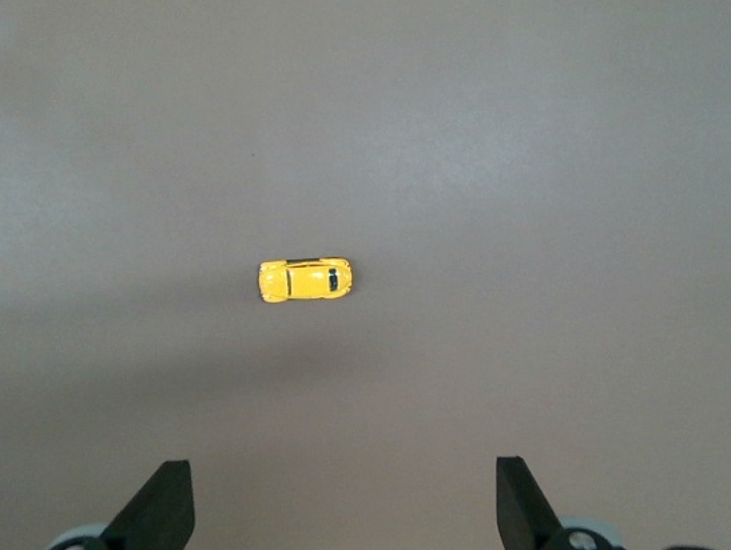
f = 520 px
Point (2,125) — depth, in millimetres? 590
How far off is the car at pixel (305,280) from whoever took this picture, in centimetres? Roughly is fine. 57
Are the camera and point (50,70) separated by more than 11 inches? yes
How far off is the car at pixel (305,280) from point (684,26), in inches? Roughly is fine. 20
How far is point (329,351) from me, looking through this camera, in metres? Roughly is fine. 0.62
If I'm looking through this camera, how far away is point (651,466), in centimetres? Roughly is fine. 63
